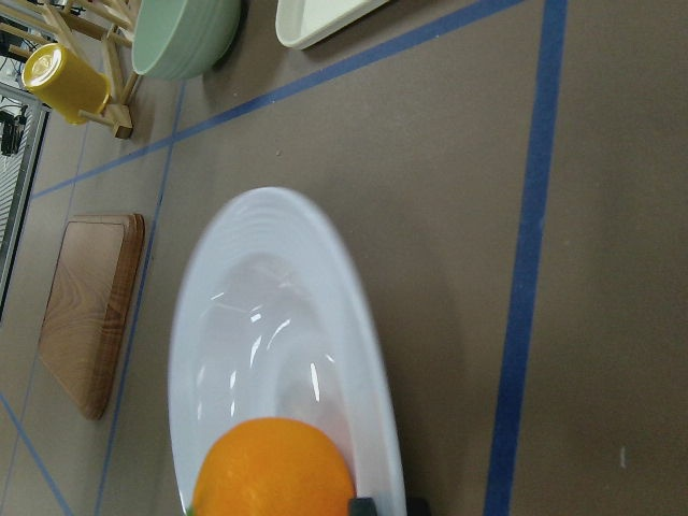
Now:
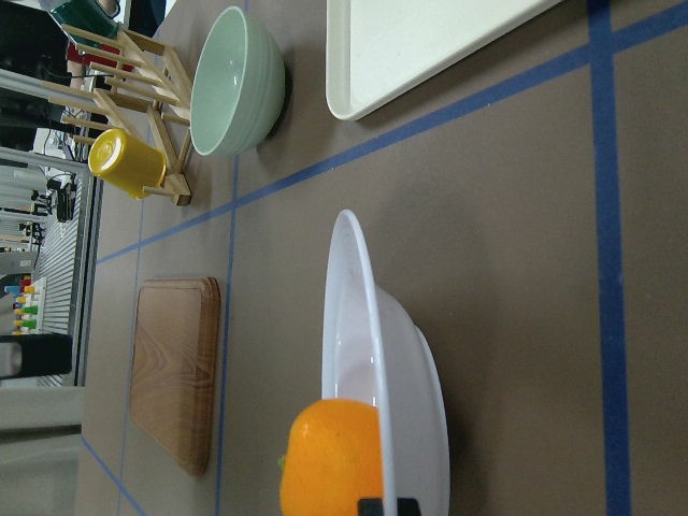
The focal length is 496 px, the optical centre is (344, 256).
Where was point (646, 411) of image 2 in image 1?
[543, 365]
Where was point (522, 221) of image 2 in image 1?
[451, 161]
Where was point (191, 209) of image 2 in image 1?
[131, 143]
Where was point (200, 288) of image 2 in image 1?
[124, 224]
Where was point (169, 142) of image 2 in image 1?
[119, 71]
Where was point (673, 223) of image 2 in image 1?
[601, 165]
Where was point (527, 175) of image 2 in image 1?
[463, 112]
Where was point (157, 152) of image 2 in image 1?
[101, 77]
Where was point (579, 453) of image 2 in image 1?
[470, 407]
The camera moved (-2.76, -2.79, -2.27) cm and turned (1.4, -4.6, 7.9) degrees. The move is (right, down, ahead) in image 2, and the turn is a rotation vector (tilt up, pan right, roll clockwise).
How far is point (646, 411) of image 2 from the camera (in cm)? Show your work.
Match in image 1: (543, 365)
Lens distortion: small
With the camera's turn undone = (543, 365) rotated by (-1.4, 4.6, -7.9) degrees = (607, 350)
Parallax in y = 350 - 411 = -61 px
Pixels from centre = 350 - 256 = 94 px
Depth = (focal length * move down - pixels from centre * move ahead) / parallax = (496 * (-2.79) - 94 * (-2.27)) / (-61) = (-1383.84 - (-213.38)) / (-61) = -1170.46 / (-61) = 19.2 cm
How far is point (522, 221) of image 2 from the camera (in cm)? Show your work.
Match in image 1: (451, 161)
Lens distortion: small
With the camera's turn undone = (451, 161) rotated by (-1.4, 4.6, -7.9) degrees = (479, 155)
Parallax in y = 155 - 221 = -66 px
Pixels from centre = 155 - 256 = -101 px
Depth = (focal length * move down - pixels from centre * move ahead) / parallax = (496 * (-2.79) - (-101) * (-2.27)) / (-66) = (-1383.84 - 229.27) / (-66) = -1613.11 / (-66) = 24.4 cm
